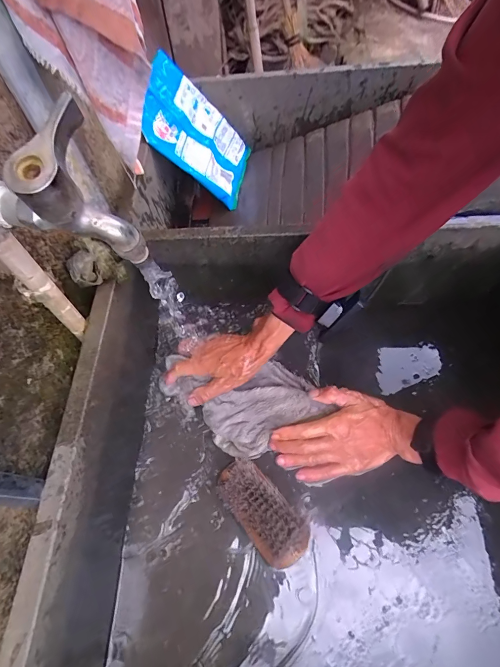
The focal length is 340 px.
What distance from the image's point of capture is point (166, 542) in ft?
1.331

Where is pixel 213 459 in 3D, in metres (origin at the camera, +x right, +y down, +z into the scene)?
(-0.048, 0.172, 0.449)

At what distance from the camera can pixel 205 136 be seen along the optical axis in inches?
25.43

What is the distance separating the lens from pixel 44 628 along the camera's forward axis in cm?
26.3

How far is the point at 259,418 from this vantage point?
458 mm

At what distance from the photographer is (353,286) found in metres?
0.372

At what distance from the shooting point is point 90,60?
1.131 feet

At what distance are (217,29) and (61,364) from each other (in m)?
2.001

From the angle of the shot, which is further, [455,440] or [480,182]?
[455,440]

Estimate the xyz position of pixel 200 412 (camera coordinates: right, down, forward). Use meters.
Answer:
(-0.070, 0.114, 0.476)

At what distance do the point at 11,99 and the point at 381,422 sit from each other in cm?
50.0

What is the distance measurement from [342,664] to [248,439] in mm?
256

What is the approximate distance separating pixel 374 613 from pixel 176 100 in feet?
2.587

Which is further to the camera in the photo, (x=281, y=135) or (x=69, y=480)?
(x=281, y=135)

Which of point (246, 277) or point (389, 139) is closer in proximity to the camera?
point (389, 139)

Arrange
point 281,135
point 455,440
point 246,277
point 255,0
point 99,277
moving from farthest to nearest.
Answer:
1. point 255,0
2. point 281,135
3. point 246,277
4. point 99,277
5. point 455,440

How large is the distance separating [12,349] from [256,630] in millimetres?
395

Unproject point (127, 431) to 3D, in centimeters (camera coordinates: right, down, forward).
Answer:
(-17.0, 13.8, 46.7)

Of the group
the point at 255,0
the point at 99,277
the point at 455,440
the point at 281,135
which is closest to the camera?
the point at 455,440

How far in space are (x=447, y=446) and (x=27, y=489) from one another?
39.2cm

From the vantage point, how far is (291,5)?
1639 millimetres

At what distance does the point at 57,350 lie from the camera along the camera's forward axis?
14.57 inches

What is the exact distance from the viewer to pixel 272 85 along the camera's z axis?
635 mm
